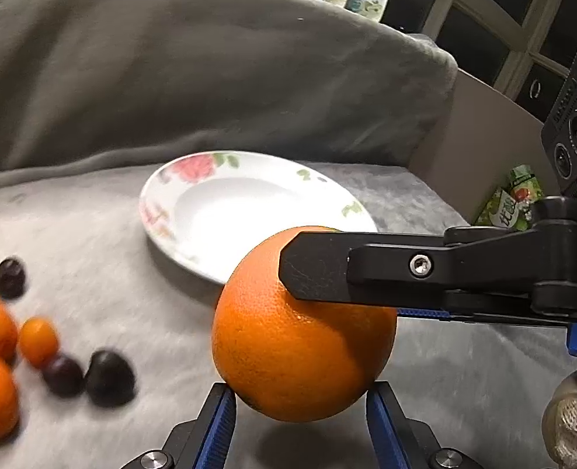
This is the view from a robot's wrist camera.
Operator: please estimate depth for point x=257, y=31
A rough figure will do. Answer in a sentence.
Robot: The camera sees point x=257, y=31 at a depth of 31 centimeters.
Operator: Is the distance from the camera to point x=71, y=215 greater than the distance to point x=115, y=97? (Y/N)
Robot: N.
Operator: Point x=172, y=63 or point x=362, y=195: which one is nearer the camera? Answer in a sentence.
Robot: Comparing how far point x=172, y=63 and point x=362, y=195 are from the camera, the nearer is point x=172, y=63.
